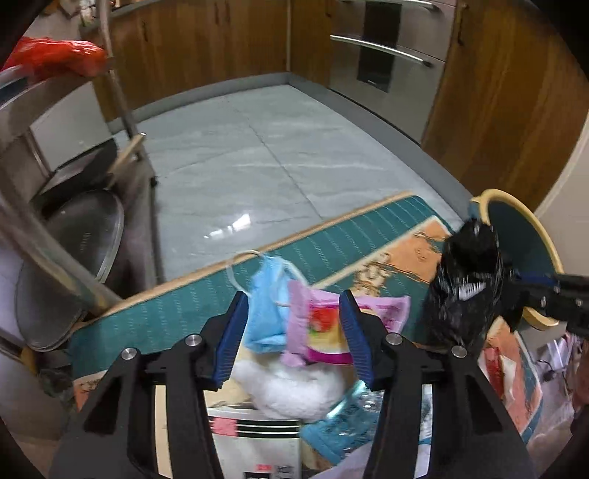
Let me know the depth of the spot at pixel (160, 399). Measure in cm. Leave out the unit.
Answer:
13.9
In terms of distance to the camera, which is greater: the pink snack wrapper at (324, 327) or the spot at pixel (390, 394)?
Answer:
pink snack wrapper at (324, 327)
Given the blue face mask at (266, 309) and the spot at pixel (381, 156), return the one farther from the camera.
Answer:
spot at pixel (381, 156)
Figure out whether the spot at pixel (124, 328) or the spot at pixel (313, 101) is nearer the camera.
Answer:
spot at pixel (124, 328)
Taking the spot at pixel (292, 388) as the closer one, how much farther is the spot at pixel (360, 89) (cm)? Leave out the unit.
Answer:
63.0
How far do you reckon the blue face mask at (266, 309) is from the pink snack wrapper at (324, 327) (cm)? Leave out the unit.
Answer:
4.9
